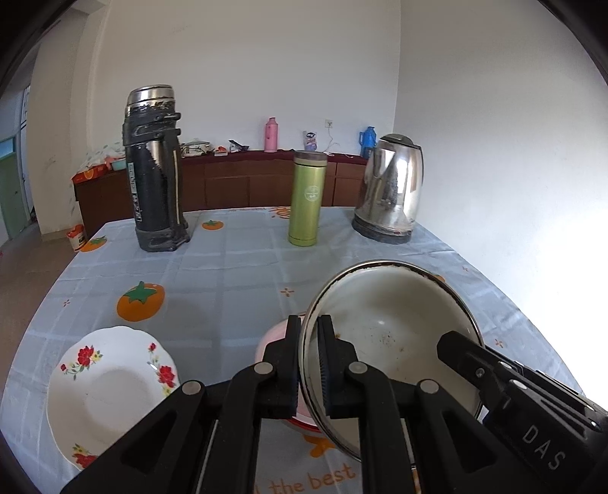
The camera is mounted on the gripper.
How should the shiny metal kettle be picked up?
By its handle, keeping it upright
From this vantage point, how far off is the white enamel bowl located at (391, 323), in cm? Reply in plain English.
About 13.9 cm from the camera.
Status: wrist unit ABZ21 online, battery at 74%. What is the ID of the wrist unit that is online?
The wrist unit's ID is ABZ21.
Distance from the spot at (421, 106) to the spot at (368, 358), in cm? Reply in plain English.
It's about 255.5 cm.
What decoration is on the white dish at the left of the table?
It has red flowers with green leaves around its edge.
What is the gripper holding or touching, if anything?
The gripper appears to be holding a white, dark-rimmed bowl by its edge.
